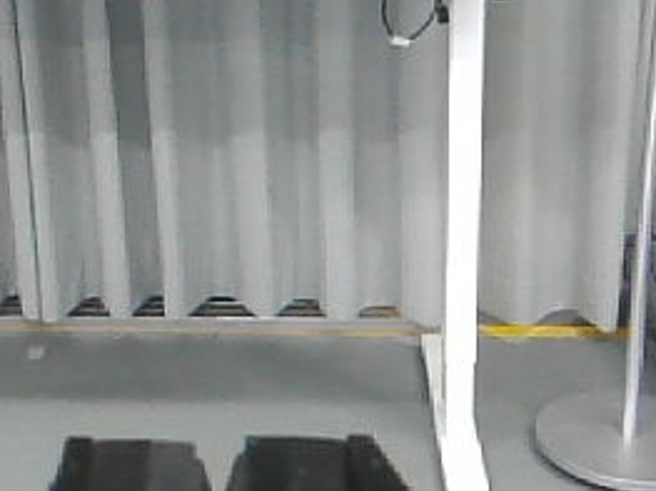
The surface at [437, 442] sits 78.1 in from the camera.
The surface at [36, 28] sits 83.9 in from the camera.
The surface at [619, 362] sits 87.9 in from the camera.
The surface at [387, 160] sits 88.9 in from the camera.
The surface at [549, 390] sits 84.5 in from the camera.
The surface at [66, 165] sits 88.4 in from the camera.
